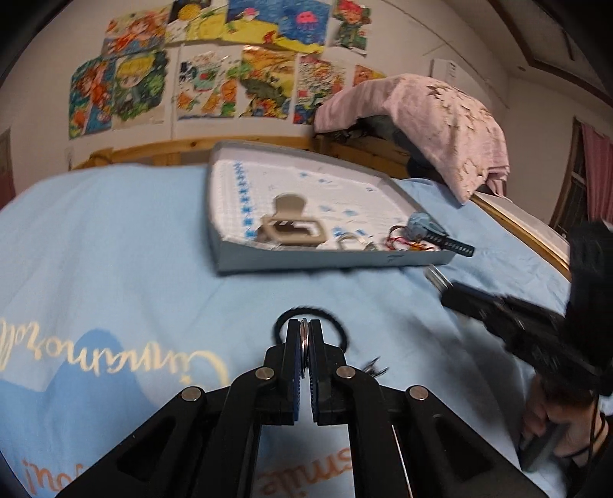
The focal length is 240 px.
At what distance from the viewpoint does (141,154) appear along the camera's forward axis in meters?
0.743

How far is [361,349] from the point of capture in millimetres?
173

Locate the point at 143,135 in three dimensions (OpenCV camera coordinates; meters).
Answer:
(-0.690, -0.572, 0.726)

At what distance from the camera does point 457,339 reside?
0.639 feet

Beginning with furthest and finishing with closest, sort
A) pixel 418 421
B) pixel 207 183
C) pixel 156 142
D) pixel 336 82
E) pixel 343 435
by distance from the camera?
pixel 336 82 > pixel 156 142 > pixel 207 183 > pixel 343 435 > pixel 418 421

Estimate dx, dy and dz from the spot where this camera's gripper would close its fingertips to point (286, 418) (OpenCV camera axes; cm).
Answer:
(-0.5, 1.4, -6.6)

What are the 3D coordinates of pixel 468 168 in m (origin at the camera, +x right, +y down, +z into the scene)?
(0.404, -0.242, 0.436)

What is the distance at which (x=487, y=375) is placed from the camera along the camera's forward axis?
156 millimetres

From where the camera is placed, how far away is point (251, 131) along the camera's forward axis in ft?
3.096

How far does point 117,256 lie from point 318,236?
18.6 centimetres

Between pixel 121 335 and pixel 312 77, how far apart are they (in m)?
1.237

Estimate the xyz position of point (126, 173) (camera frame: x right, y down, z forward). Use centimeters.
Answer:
(-22.0, -11.7, 21.5)

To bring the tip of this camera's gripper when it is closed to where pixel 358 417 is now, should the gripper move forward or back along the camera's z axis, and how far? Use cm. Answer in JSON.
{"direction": "back", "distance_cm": 7.4}

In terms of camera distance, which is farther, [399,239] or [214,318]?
[399,239]

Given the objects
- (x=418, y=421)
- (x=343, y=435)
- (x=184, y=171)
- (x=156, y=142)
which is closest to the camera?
(x=418, y=421)

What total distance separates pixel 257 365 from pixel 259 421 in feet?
0.289

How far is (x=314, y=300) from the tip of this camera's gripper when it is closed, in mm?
77

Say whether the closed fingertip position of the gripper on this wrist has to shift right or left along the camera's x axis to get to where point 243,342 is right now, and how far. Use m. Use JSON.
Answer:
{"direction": "left", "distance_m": 0.043}

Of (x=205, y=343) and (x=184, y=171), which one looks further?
(x=184, y=171)

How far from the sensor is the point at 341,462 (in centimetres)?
10.1

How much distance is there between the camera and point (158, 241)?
7.46 inches

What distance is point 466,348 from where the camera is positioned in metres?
0.185

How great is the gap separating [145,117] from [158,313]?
103.0 cm

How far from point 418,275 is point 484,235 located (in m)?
0.245

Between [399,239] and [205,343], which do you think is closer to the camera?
[205,343]

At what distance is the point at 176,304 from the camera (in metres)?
0.163

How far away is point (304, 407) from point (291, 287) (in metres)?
0.108
